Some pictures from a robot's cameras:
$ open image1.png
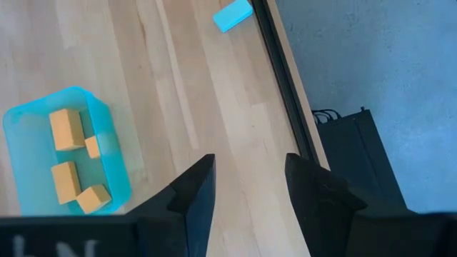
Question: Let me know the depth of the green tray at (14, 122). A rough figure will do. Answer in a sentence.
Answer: Relative to the camera, the green tray at (14, 122) sits at a depth of 33 cm.

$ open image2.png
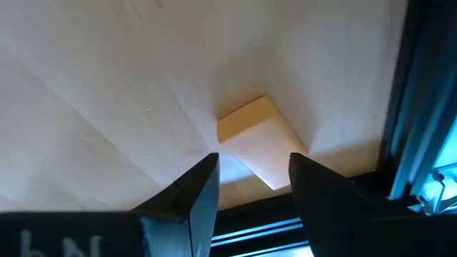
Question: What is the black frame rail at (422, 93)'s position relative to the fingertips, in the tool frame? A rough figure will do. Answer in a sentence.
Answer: The move that takes the tool tip to the black frame rail at (422, 93), in its own frame, is 8 cm right, 3 cm up and 1 cm forward.

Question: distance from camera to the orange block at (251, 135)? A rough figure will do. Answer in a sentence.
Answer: Judging by eye, the orange block at (251, 135) is 11 cm from the camera.

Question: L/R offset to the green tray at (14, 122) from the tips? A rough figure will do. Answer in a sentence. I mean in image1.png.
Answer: The arm's lateral step to align the jaws with the green tray at (14, 122) is 32 cm left.

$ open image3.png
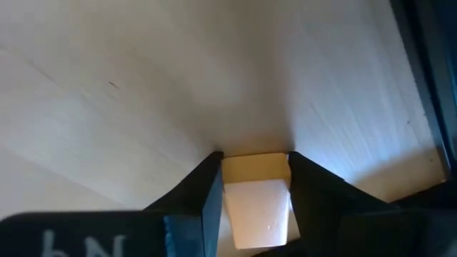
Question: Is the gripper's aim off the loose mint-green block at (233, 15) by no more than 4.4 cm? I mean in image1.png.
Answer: No.

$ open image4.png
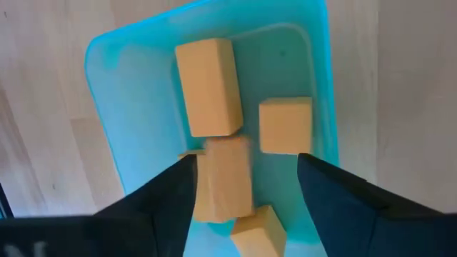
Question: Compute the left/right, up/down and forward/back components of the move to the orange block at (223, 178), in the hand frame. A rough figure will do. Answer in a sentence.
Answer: In the end effector's own frame, reaching the orange block at (223, 178) takes a move of 1 cm left, 4 cm down and 5 cm forward.

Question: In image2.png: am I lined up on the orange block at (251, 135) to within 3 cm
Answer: Yes.

